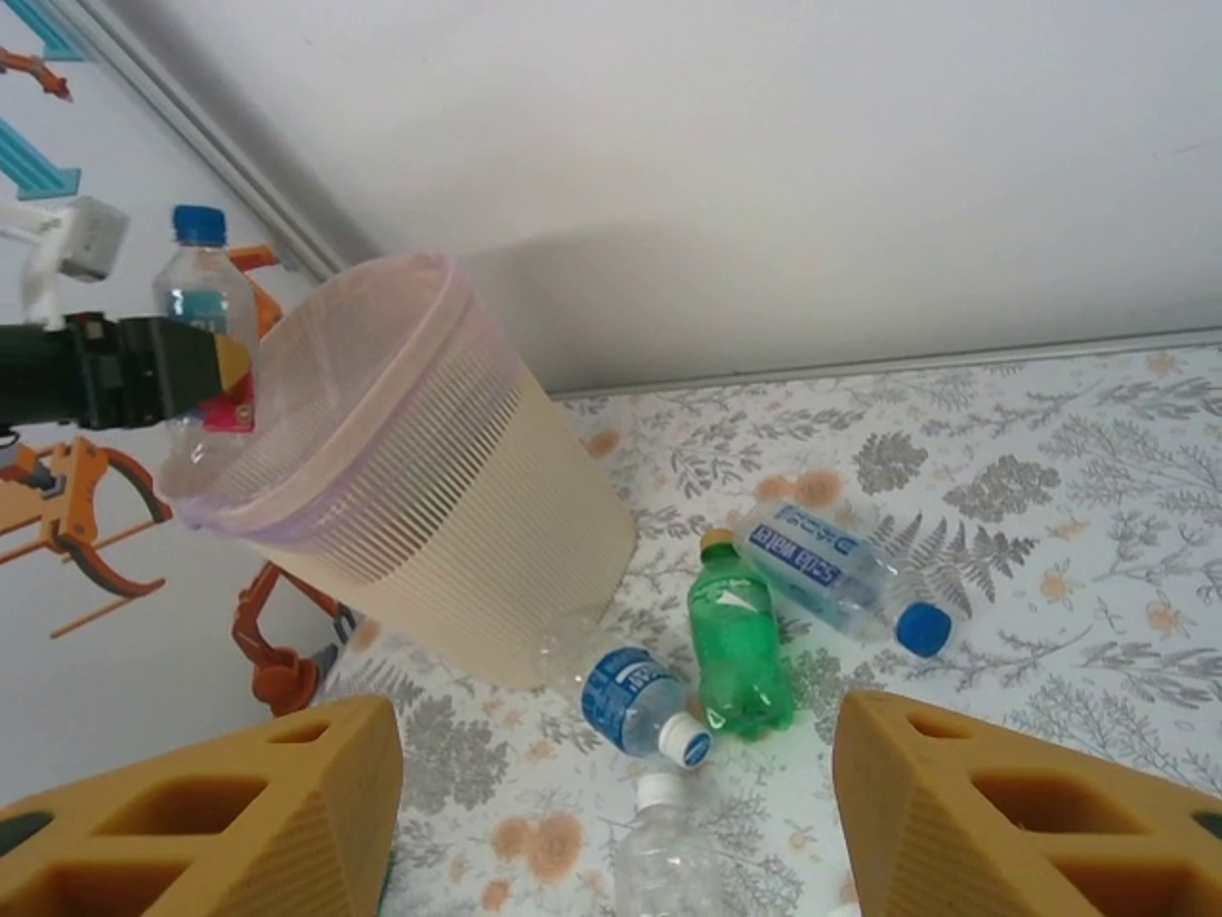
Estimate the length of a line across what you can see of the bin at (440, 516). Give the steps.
Actual size ≈ 21.6 cm
Edge pixels: (338, 598), (521, 361)
Size in the image = √((521 − 338)² + (598 − 361)²) = 299 px
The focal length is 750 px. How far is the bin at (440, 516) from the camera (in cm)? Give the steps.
Distance from the camera = focal length × actual size / size in the image = 750 × 21.6 / 299 = 54.2 cm
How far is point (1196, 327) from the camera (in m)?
0.577
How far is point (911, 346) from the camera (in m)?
0.700
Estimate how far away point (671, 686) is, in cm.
52.4
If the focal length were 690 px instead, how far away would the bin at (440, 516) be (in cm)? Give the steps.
Distance from the camera = focal length × actual size / size in the image = 690 × 21.6 / 299 = 49.8 cm
